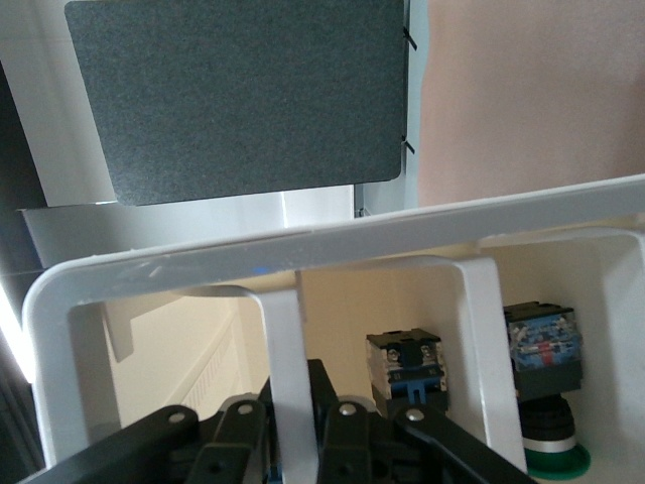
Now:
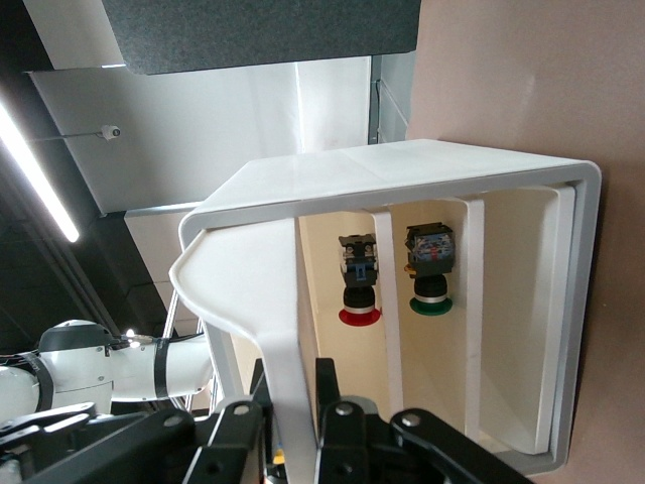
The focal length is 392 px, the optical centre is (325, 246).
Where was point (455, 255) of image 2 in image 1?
[582, 355]
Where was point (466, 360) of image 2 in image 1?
out of view
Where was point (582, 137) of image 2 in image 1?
out of view
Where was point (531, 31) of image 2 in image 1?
[606, 41]
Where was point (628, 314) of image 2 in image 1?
out of view
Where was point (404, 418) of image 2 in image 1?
on the gripper
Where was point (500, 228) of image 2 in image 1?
out of view
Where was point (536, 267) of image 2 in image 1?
out of view
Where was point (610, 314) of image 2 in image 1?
out of view
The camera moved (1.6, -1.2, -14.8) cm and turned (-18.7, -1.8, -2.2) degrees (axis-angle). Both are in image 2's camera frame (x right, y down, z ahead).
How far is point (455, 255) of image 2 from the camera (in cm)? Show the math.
Same point in image 1: (582, 355)
Lens distortion: small
Corrected for the turn = (582, 355) rotated by (18.7, 1.8, 2.2) degrees = (587, 235)
Disparity in x = 587 - 455 = 132 px
Pixels from centre = 587 - 325 = 262 px
Depth = (focal length * move right - pixels from centre * move ahead) / disparity = (392 * 1.6 - 262 * (-14.8)) / 132 = (627.2 - (-3877.6)) / 132 = 4504.8 / 132 = 34.1 cm
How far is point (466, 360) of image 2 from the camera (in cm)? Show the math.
Same point in image 1: out of view, so can't triangulate
Depth ≈ 32.2 cm
